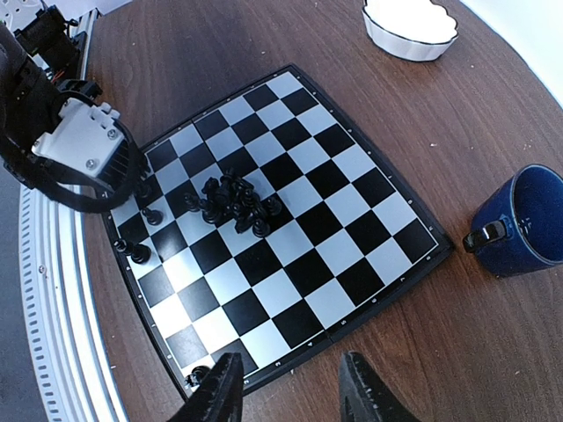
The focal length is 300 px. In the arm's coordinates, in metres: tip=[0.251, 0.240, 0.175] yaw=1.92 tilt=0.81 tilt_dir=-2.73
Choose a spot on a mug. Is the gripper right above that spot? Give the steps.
Mug: at (515, 237)
Going straight down, the gripper lands at: (301, 344)
Offset right in the picture ≈ 0.169 m
Offset up in the picture ≈ 0.063 m
Picture right, in the arm's axes = (cos(yaw), sin(yaw)) = (cos(1.92), sin(1.92)) = (-0.342, 0.940)
Picture up, in the arm's axes = (-sin(yaw), cos(yaw)) = (-0.940, -0.342)
Move = offset right × picture right + offset up × picture up = 0.169 × (-0.342, 0.940) + 0.063 × (-0.940, -0.342) = (-0.117, 0.137) m
New position = tip + move = (0.251, 0.240) + (-0.117, 0.137) = (0.134, 0.377) m
Distance to move = √((-0.117)² + 0.137²) = 0.180 m
Lined up (within 0.02 m)? 0.180 ≥ 0.02, so no
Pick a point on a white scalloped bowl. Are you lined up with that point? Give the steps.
White scalloped bowl: at (401, 47)
Going straight down, the gripper lands at: (301, 344)
Offset right in the picture ≈ 0.140 m
Offset up in the picture ≈ 0.332 m
Picture right, in the arm's axes = (cos(yaw), sin(yaw)) = (cos(1.92), sin(1.92)) = (-0.342, 0.940)
Picture up, in the arm's axes = (-sin(yaw), cos(yaw)) = (-0.940, -0.342)
Move = offset right × picture right + offset up × picture up = 0.140 × (-0.342, 0.940) + 0.332 × (-0.940, -0.342) = (-0.360, 0.018) m
New position = tip + move = (0.251, 0.240) + (-0.360, 0.018) = (-0.109, 0.258) m
Distance to move = √((-0.360)² + 0.018²) = 0.360 m
Lined up (within 0.02 m)? 0.360 ≥ 0.02, so no
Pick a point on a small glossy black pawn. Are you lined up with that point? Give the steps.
Small glossy black pawn: at (153, 215)
Going straight down, the gripper lands at: (301, 344)
Offset right in the picture ≈ -0.140 m
Offset up in the picture ≈ 0.114 m
Picture right, in the arm's axes = (cos(yaw), sin(yaw)) = (cos(1.92), sin(1.92)) = (-0.342, 0.940)
Picture up, in the arm's axes = (-sin(yaw), cos(yaw)) = (-0.940, -0.342)
Move = offset right × picture right + offset up × picture up = -0.140 × (-0.342, 0.940) + 0.114 × (-0.940, -0.342) = (-0.059, -0.171) m
New position = tip + move = (0.251, 0.240) + (-0.059, -0.171) = (0.192, 0.069) m
Distance to move = √((-0.059)² + (-0.171)²) = 0.181 m
Lined up (within 0.02 m)? 0.181 ≥ 0.02, so no
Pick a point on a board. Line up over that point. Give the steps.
Board: at (353, 241)
Going straight down, the gripper lands at: (301, 344)
Offset right in the picture ≈ 0.047 m
Offset up in the picture ≈ 0.087 m
Picture right, in the arm's axes = (cos(yaw), sin(yaw)) = (cos(1.92), sin(1.92)) = (-0.342, 0.940)
Picture up, in the arm's axes = (-sin(yaw), cos(yaw)) = (-0.940, -0.342)
Move = offset right × picture right + offset up × picture up = 0.047 × (-0.342, 0.940) + 0.087 × (-0.940, -0.342) = (-0.098, 0.014) m
New position = tip + move = (0.251, 0.240) + (-0.098, 0.014) = (0.153, 0.254) m
Distance to move = √((-0.098)² + 0.014²) = 0.099 m
Lined up before the move (within 0.02 m)? 0.099 ≥ 0.02, so no
